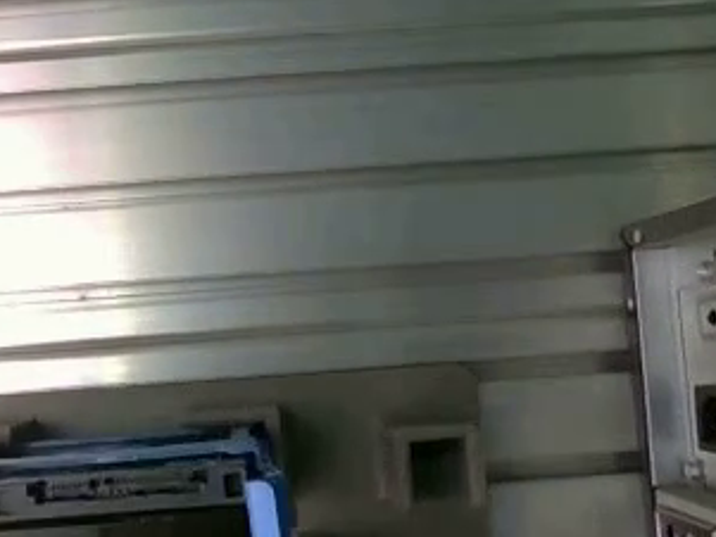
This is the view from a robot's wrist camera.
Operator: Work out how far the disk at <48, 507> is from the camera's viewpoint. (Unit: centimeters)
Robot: 20.4 cm
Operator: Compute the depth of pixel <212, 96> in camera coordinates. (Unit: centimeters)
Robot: 37.3 cm
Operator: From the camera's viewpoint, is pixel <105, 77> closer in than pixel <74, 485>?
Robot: no
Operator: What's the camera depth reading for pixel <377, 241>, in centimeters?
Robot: 37.6 cm
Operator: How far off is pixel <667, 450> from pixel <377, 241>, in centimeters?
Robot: 13.6 cm
